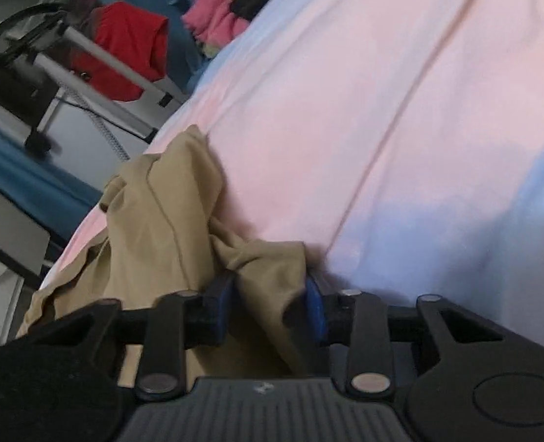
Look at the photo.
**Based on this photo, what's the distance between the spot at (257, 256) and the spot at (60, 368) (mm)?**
82 millimeters

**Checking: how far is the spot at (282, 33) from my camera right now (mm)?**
251 millimeters

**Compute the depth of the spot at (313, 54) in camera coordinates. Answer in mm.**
202 millimeters

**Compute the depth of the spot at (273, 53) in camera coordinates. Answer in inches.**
9.5 inches

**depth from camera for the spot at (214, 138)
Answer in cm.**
23.3 centimeters

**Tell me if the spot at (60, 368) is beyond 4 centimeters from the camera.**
yes

